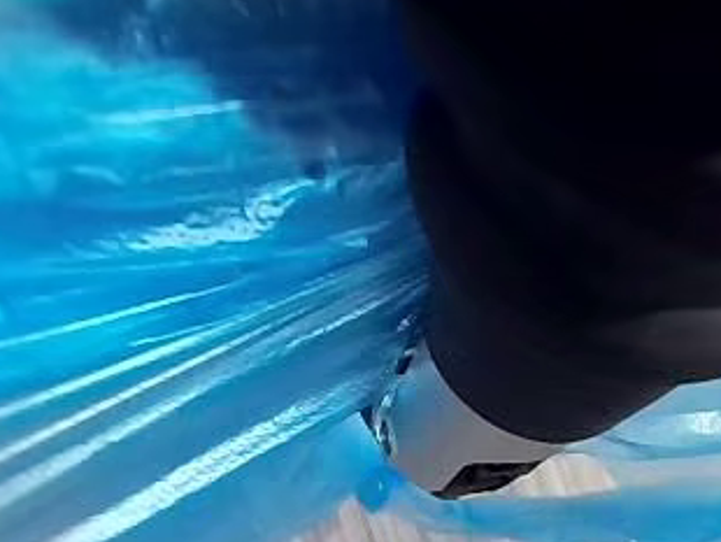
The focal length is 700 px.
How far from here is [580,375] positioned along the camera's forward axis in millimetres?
82

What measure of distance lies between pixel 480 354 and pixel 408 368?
0.022m

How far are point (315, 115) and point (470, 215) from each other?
0.027m

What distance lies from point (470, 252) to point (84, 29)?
0.047 meters

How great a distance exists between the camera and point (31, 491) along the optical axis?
0.097 meters

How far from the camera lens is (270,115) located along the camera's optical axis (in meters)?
0.089

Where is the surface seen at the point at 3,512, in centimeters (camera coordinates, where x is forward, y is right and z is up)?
(9.6, -4.7, -3.2)

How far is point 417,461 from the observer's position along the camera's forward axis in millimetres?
116

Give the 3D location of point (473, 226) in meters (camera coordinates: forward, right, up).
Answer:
(0.074, 0.012, 0.005)

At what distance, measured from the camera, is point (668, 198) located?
0.189 ft

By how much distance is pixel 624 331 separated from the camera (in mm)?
72

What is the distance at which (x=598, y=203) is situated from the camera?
6.1 cm

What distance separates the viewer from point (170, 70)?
8.5cm

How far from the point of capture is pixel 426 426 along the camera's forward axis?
0.109 metres

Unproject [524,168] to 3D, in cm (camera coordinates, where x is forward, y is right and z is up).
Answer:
(6.5, 1.5, 0.9)
